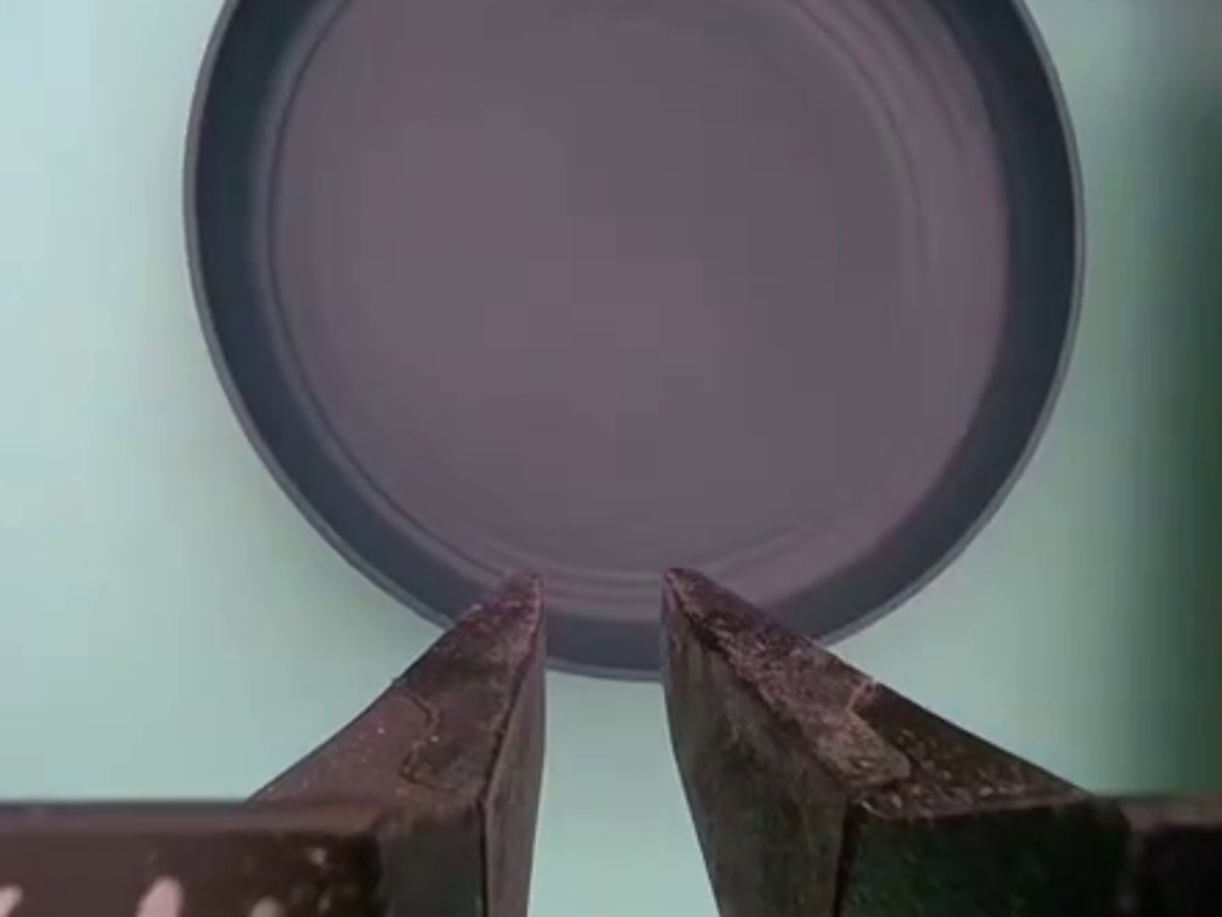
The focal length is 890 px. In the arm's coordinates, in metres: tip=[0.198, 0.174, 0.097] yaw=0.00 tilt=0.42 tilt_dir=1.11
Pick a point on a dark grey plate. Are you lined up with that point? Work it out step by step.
Dark grey plate: pixel (632, 201)
Where the gripper would land: (501, 549)
Offset right in the image ≈ 0.030 m
Offset up in the image ≈ 0.079 m
Image right, in the arm's axes = (cos(yaw), sin(yaw)) = (cos(0.00), sin(0.00)) = (1.000, 0.000)
Image up, in the arm's axes = (-sin(yaw), cos(yaw)) = (0.000, 1.000)
Move = offset right × image right + offset up × image up = 0.030 × (1.000, 0.000) + 0.079 × (0.000, 1.000) = (0.030, 0.079) m
Target = tip + move = (0.198, 0.174) + (0.030, 0.079) = (0.228, 0.253) m
Length of the move = √(0.030² + 0.079²) = 0.085 m
Lined up (within 0.02 m)? 0.085 ≥ 0.02, so no
